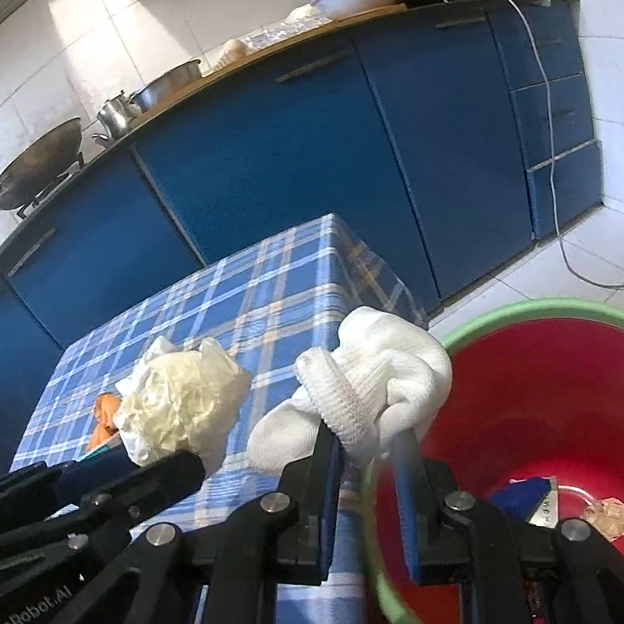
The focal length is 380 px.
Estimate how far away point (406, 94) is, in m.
0.678
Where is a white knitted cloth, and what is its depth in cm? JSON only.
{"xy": [385, 382], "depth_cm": 11.2}
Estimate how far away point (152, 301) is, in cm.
48.8
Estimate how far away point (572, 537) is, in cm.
6.1
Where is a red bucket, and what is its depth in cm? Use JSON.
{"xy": [576, 391], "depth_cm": 27.6}
